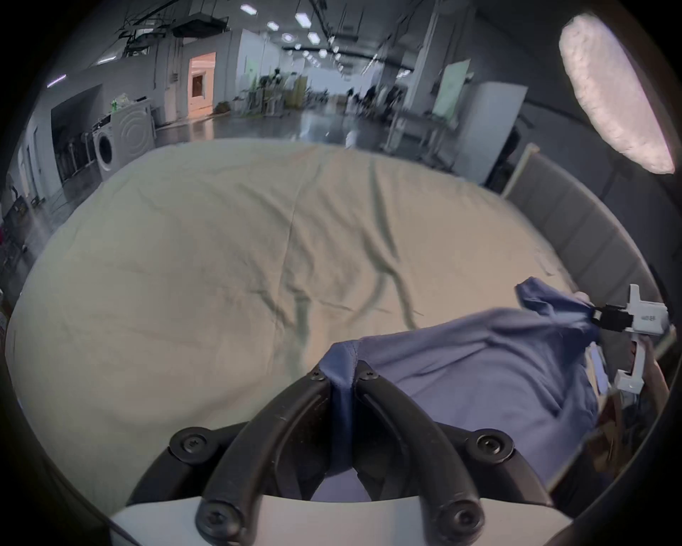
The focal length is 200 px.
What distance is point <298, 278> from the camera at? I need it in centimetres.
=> The distance between the lens and point <298, 278> is 26.5 cm.
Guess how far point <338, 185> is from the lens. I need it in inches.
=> Measured from the camera, point <338, 185> is 18.9 in away.
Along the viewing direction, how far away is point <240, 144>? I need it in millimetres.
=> The estimated depth of point <240, 144> from the camera is 620 mm.
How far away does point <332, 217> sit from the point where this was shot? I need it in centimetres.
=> In this image, the depth of point <332, 217> is roughly 37.3 cm.
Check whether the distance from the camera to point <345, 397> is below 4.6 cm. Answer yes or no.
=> no
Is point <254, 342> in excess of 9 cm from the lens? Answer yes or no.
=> yes
